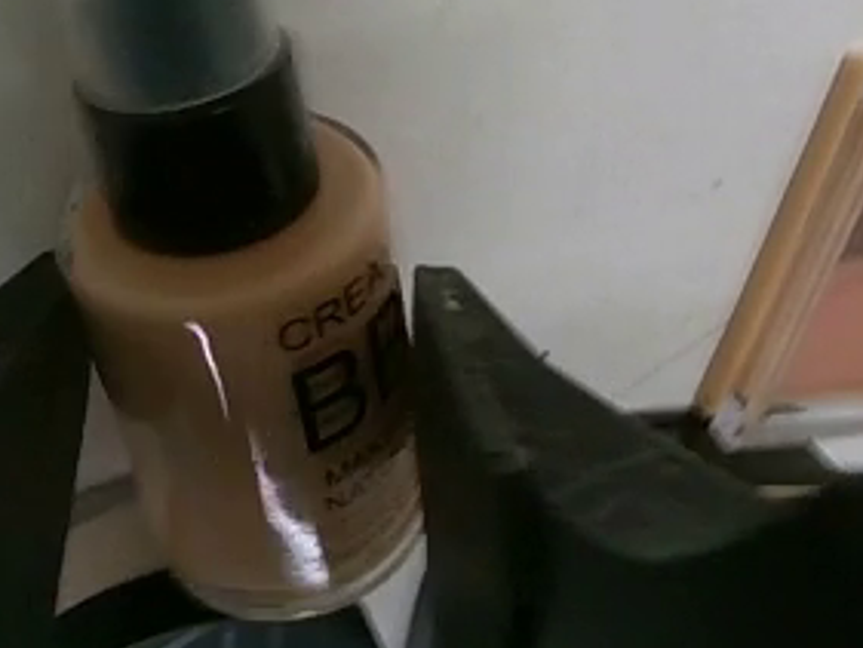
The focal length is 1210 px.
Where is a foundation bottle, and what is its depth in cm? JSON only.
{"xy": [225, 256], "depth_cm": 12.0}
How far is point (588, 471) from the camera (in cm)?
8.2
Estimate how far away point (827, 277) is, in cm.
19.2
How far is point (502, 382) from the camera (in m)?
0.101
